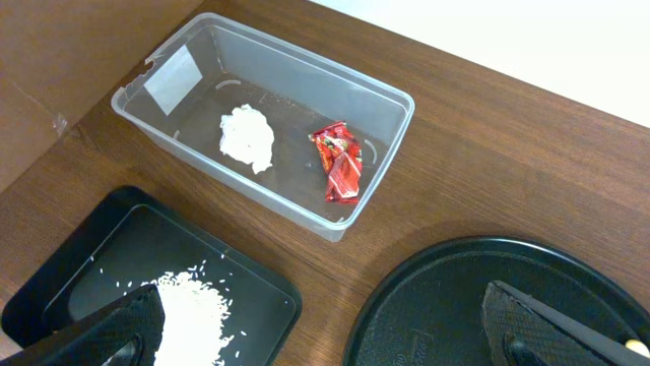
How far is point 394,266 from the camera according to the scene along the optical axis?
1.296 ft

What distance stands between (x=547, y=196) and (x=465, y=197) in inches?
4.34

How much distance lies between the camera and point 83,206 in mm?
426

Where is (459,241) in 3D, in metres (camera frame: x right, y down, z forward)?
(0.158, 0.068, 0.390)

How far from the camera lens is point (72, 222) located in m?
0.417

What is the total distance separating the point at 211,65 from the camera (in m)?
0.492

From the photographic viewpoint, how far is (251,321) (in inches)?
14.33

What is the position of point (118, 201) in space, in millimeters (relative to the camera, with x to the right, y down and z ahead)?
(-255, 22, 400)

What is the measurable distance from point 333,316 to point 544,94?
0.460 meters

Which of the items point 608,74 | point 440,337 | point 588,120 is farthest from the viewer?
point 588,120

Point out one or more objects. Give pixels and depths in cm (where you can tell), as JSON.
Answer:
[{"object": "rice", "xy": [188, 311], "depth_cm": 36.7}, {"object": "clear box", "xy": [391, 102]}, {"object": "red wrapper", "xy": [338, 161], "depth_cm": 41.8}, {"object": "napkin", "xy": [247, 137], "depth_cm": 43.2}]

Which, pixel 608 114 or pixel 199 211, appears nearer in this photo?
pixel 199 211

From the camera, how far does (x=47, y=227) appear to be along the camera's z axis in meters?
0.414

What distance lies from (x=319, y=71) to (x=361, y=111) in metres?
0.075

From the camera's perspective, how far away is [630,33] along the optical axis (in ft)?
1.311

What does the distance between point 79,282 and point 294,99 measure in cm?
35.7

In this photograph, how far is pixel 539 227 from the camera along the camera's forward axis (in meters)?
0.416

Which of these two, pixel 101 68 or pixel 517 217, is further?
pixel 101 68
